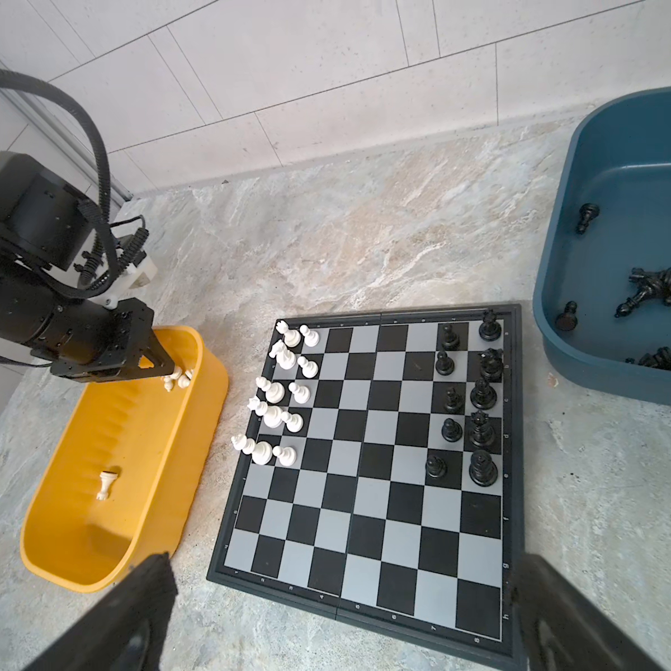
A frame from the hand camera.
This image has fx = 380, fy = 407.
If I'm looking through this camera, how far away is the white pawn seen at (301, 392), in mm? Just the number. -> 363
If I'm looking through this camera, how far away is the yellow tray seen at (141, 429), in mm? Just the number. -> 464
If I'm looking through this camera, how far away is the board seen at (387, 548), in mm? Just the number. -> 284
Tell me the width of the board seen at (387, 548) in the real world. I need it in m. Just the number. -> 0.249
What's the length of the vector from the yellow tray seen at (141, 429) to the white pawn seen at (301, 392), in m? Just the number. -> 0.235
